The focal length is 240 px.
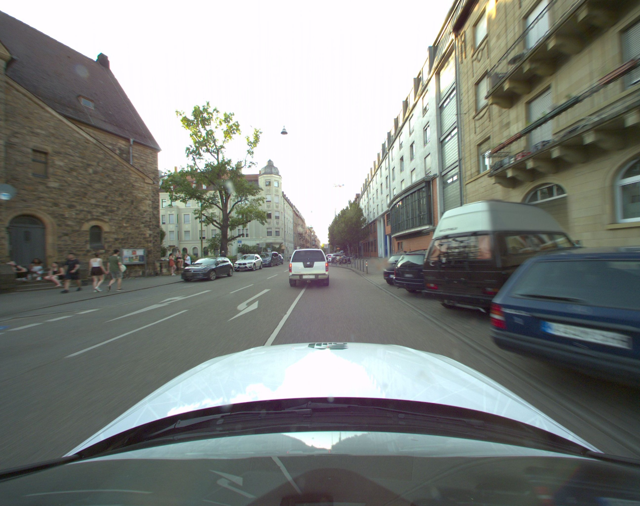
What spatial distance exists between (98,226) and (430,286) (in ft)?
61.5

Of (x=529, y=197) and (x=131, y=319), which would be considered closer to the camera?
(x=131, y=319)

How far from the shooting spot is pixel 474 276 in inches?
190

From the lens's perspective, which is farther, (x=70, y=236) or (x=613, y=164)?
(x=70, y=236)

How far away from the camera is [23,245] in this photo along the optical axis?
39.7ft

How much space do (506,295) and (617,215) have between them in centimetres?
827

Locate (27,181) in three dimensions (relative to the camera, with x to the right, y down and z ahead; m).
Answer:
(-14.99, -3.49, 12.08)

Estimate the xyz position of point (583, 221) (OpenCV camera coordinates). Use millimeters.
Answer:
(8734, -1021, 8076)

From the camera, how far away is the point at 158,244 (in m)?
20.6

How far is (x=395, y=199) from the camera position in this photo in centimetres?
2745

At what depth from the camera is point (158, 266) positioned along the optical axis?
57.5 feet

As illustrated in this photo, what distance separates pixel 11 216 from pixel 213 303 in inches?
501

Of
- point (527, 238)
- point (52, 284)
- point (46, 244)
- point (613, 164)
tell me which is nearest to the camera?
point (527, 238)

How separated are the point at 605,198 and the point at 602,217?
1.82ft

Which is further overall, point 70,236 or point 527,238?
point 70,236

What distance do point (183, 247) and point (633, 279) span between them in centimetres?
6037

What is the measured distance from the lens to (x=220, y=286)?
40.0ft

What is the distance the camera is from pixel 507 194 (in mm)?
11437

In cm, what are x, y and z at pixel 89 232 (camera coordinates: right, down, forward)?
(-1391, -111, 1414)

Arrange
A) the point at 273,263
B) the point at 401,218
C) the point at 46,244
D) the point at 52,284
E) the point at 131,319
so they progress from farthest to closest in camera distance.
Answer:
1. the point at 273,263
2. the point at 401,218
3. the point at 46,244
4. the point at 52,284
5. the point at 131,319

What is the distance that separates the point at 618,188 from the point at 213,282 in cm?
1736

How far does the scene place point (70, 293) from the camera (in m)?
10.3

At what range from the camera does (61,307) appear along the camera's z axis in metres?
7.76
